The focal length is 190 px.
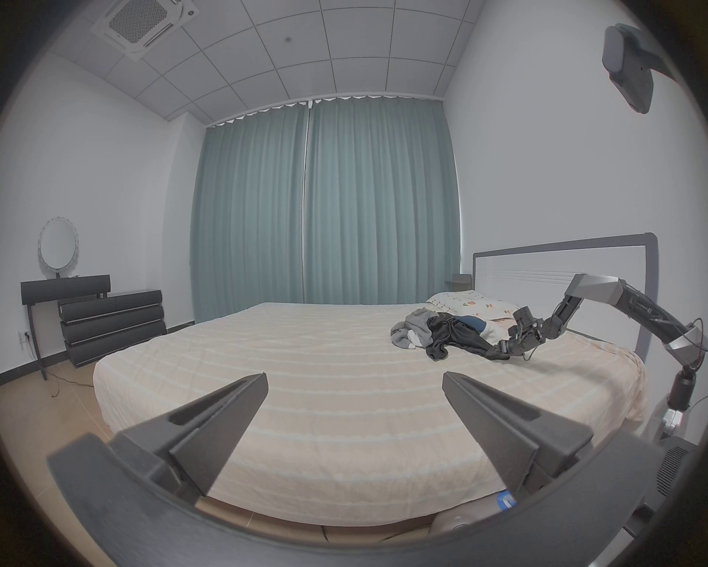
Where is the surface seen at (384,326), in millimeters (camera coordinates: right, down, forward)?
(175, 233, 1016)

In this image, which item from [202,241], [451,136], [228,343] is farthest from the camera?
[202,241]

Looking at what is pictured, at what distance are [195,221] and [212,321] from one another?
6.207ft

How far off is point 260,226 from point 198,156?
1615 mm

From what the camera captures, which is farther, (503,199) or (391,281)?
(391,281)

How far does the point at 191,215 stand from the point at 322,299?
2.12m

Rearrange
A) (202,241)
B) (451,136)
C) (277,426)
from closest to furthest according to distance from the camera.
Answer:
(277,426)
(451,136)
(202,241)

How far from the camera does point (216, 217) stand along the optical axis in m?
2.01

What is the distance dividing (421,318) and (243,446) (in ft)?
2.42

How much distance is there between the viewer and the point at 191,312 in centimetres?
209.6

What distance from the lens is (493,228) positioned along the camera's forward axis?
4.214 ft

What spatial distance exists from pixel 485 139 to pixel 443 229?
96.7 cm

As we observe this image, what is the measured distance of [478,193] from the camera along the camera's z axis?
4.720ft

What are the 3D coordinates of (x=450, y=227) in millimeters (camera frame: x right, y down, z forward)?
(1049, -602, 1876)

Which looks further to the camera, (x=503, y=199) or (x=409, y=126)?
(x=409, y=126)

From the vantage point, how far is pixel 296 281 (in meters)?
2.00

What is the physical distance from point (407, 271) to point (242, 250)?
1872 millimetres

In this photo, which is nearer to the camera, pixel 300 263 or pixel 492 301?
pixel 492 301

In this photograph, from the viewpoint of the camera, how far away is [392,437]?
29.6 cm

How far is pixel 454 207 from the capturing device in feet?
6.04

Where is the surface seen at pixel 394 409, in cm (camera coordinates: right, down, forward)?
(9.4, 28.3, 37.3)

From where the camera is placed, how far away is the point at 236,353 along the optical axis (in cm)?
61.9

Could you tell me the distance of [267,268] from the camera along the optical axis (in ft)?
6.60
